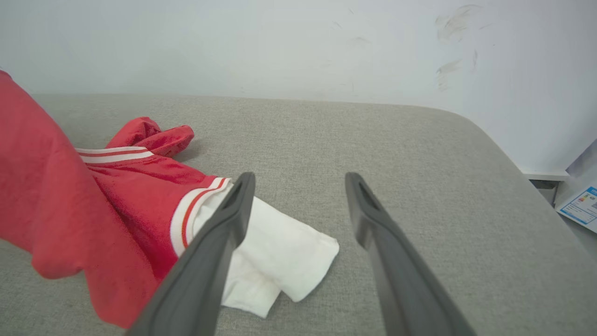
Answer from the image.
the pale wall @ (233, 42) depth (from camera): 500 mm
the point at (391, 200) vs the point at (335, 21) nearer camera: the point at (391, 200)
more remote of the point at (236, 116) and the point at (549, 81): the point at (549, 81)
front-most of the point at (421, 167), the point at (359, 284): the point at (359, 284)
